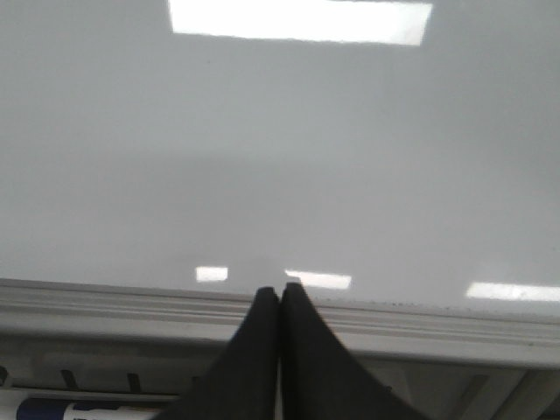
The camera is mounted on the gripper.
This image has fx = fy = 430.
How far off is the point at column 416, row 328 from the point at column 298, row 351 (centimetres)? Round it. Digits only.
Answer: 10
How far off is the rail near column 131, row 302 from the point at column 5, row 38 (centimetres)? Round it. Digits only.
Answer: 12
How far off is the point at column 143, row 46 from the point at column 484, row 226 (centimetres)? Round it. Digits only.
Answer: 17
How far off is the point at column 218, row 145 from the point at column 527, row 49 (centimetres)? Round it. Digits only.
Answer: 15
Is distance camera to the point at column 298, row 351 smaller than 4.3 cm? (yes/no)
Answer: No
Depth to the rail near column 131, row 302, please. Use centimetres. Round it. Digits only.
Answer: 16
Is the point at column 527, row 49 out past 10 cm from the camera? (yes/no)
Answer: Yes
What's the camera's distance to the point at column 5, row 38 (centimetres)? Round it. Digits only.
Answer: 18
